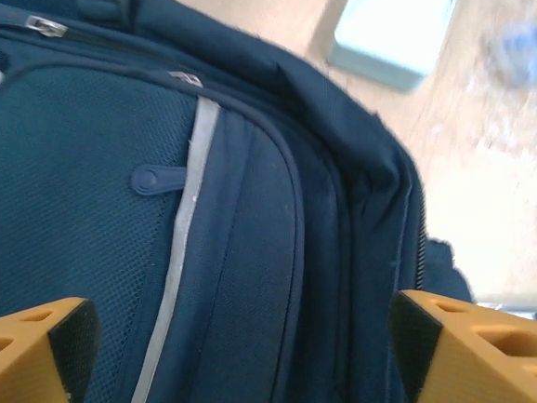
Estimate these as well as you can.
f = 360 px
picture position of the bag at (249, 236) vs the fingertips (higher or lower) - Higher
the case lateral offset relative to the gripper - Right by 102 millimeters
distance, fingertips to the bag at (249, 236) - 55 millimeters
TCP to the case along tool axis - 183 millimeters
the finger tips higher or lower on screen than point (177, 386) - Higher
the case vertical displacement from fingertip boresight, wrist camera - Up by 63 millimeters
